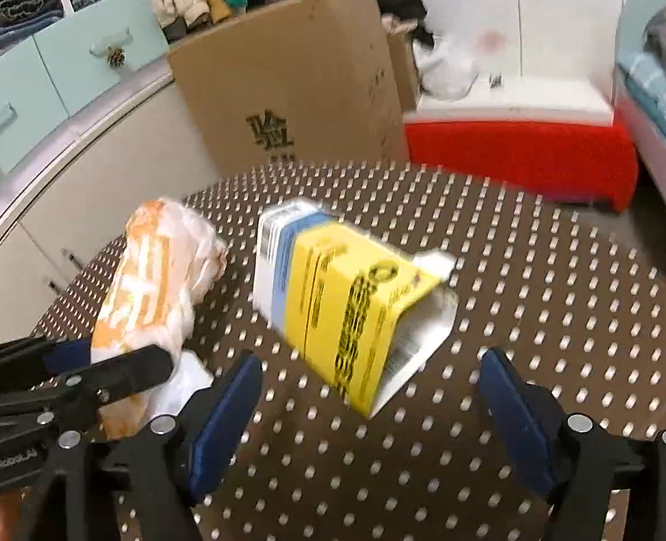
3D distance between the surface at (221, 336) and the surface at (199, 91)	76.6 centimeters
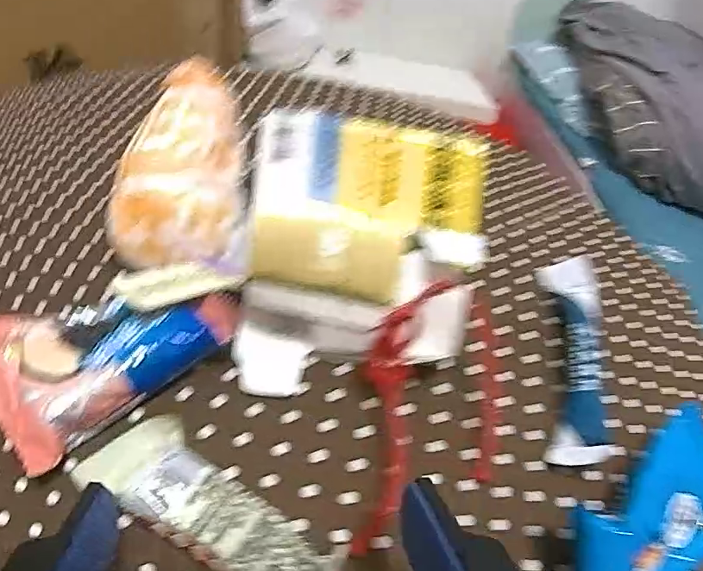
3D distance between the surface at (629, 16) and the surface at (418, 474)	151.4 centimeters
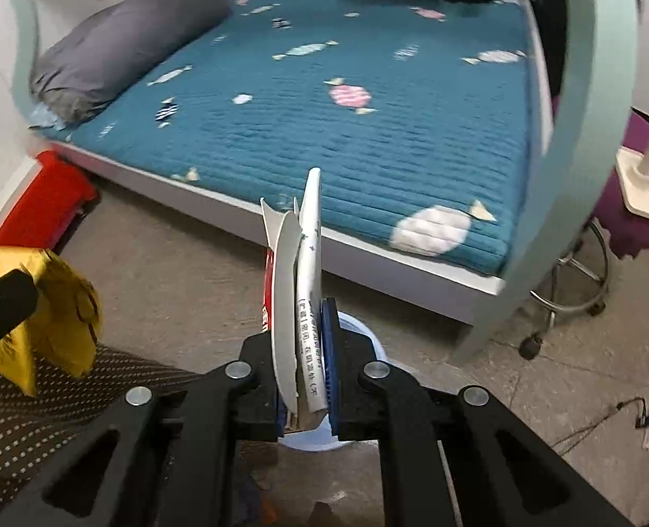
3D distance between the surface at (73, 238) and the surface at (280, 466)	135.2 centimeters
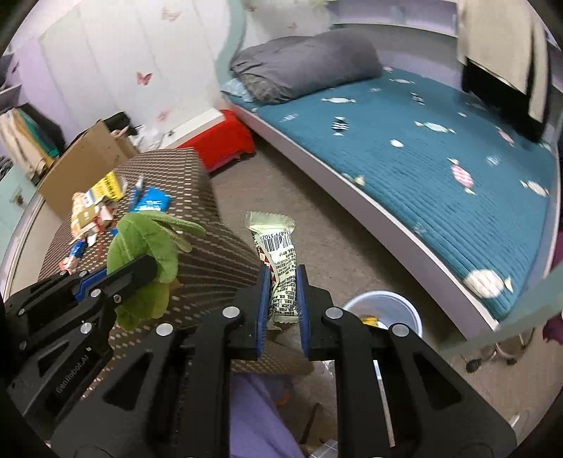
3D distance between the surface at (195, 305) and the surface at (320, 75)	123.2 centimeters
